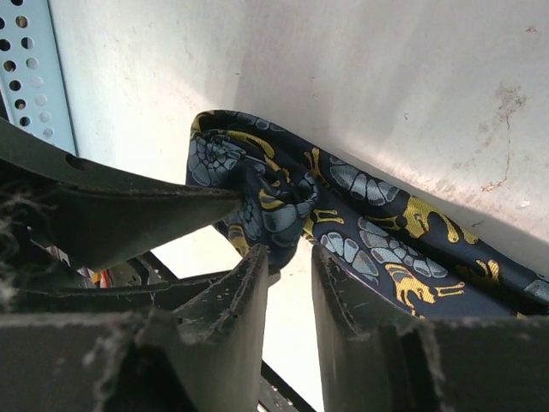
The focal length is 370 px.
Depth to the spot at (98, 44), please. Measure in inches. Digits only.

10.6

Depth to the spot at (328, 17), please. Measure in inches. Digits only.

6.2

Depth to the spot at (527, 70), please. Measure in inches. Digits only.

4.8

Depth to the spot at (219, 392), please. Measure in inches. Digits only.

2.5

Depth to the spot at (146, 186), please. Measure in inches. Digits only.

5.9

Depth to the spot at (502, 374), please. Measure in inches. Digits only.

1.2

